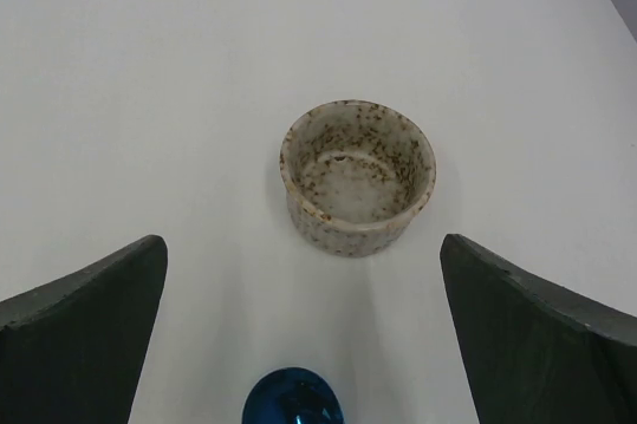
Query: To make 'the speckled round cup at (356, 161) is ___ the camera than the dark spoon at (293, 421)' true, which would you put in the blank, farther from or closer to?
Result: Farther from
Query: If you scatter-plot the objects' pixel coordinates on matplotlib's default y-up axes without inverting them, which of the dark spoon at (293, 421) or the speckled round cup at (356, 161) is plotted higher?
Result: The dark spoon
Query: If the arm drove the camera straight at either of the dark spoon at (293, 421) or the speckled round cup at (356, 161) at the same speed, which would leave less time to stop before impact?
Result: The dark spoon
